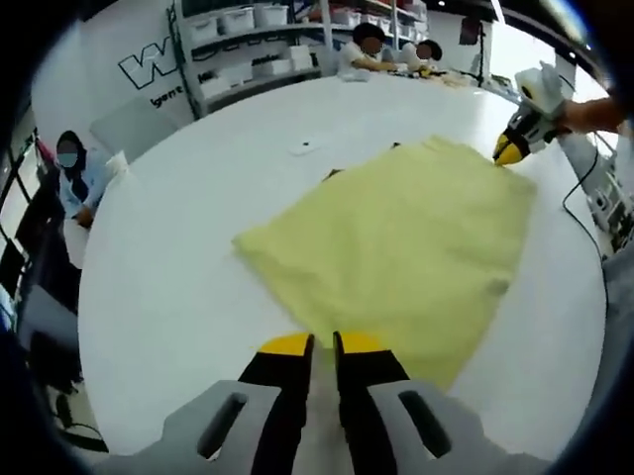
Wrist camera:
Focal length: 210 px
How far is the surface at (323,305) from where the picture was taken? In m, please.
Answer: 0.144 metres
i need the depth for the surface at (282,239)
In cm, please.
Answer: 18.6 centimetres
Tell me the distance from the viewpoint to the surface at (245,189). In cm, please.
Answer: 25.1 centimetres
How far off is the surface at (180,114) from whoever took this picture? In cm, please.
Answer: 157.2 centimetres
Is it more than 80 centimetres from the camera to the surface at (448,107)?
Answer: no
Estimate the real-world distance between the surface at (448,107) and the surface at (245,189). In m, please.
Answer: 0.619 metres
